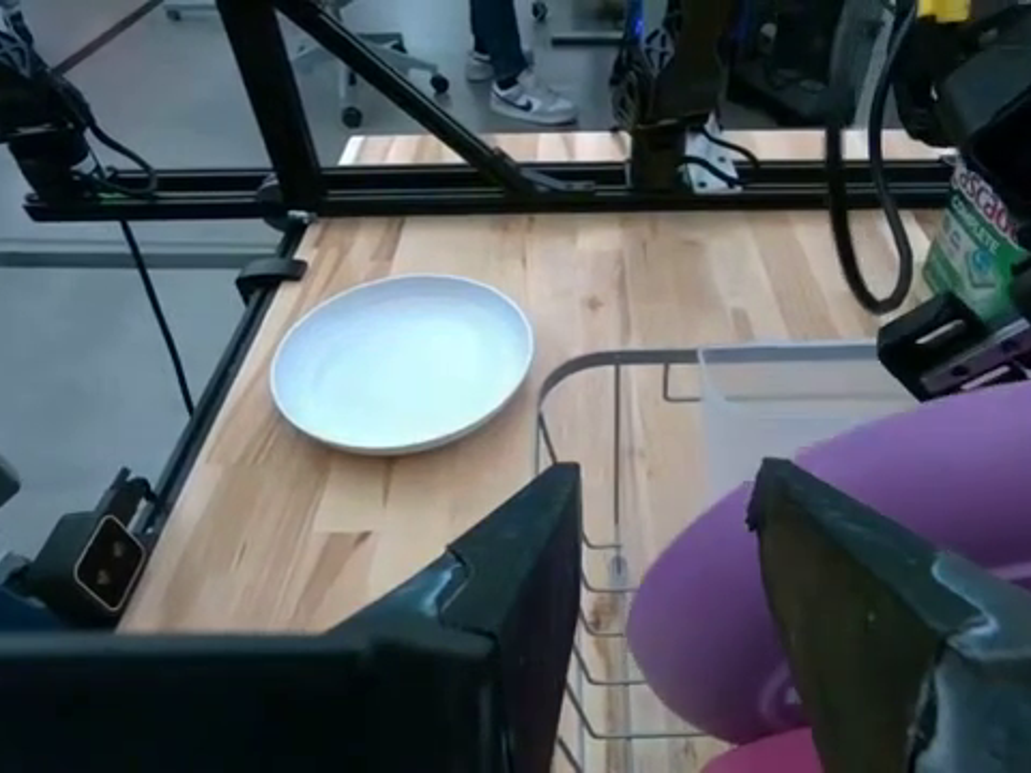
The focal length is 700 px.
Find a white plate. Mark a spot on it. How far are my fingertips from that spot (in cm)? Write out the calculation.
Where the fingertips would meet: at (670, 501), depth ≈ 10.9 cm
White plate: at (402, 361), depth ≈ 55.0 cm
Forward = object depth − fingertip depth = 55.0 − 10.9 = 44.1 cm
Right of the fingertips ≈ -16.7 cm
Down from the fingertips ≈ -3.5 cm
Distance = √(forward² + right² + down²) = √(44.1² + (-16.7)² + (-3.5)²) = 47.3 cm
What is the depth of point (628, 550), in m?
0.44
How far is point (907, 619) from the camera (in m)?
0.06
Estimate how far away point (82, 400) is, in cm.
147.7
